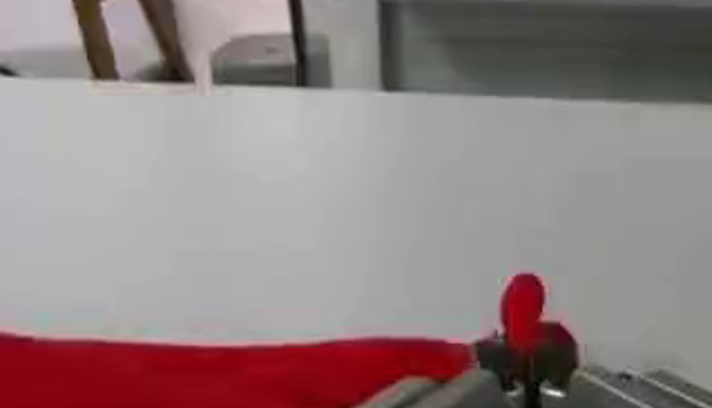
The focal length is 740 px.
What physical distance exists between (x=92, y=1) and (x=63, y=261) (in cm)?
119.4

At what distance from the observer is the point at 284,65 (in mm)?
1666

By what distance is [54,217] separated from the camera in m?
0.443

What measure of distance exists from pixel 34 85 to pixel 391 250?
41.2 cm

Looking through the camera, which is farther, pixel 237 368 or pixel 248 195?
pixel 248 195

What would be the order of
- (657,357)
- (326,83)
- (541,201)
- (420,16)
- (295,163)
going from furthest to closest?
(420,16) → (326,83) → (295,163) → (541,201) → (657,357)

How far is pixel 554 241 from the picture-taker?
0.361m

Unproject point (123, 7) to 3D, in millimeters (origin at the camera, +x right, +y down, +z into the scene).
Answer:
(-593, -516, 2093)

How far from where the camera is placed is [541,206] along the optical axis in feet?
1.298

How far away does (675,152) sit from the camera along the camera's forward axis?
43.5 centimetres

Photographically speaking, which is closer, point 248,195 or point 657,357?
point 657,357

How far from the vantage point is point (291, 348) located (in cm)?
29.4

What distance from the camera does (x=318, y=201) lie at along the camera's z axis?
0.427m

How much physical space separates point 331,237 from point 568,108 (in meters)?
0.221

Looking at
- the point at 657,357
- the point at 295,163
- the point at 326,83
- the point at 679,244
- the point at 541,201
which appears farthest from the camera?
the point at 326,83

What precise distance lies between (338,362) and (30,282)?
179mm

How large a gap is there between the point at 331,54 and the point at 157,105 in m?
0.793

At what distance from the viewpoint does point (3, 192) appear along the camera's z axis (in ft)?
1.576

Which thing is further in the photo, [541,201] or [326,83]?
[326,83]

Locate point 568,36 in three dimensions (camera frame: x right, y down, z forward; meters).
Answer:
(0.446, -0.354, 1.507)

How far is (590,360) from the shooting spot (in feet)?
0.930

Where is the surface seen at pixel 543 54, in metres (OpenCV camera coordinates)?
(0.402, -0.321, 1.545)

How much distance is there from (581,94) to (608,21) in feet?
0.560
